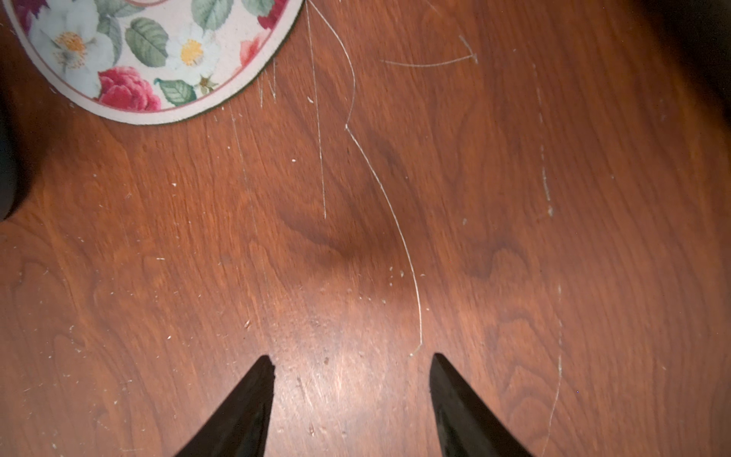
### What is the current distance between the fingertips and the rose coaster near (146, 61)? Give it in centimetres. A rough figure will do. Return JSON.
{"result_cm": 17}

